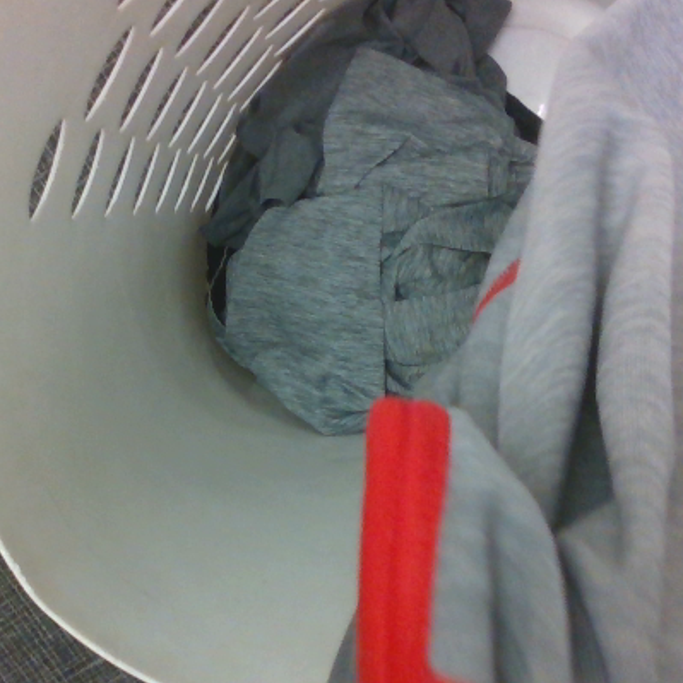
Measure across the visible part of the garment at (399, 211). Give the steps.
Actual size ≈ 28.5 cm
Endpoints: (284, 401), (471, 94)
Apparent size = √((471 − 284)² + (401 − 94)²) = 359 px
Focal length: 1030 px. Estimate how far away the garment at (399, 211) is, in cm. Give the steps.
Depth = focal length × actual size ÷ apparent size = 1030 × 28.5 ÷ 359 = 81.8 cm
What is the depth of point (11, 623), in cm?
110.8
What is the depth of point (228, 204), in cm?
87.8
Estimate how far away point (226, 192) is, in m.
0.89
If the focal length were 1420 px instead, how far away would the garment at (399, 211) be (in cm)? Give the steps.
Depth = focal length × actual size ÷ apparent size = 1420 × 28.5 ÷ 359 = 112.7 cm
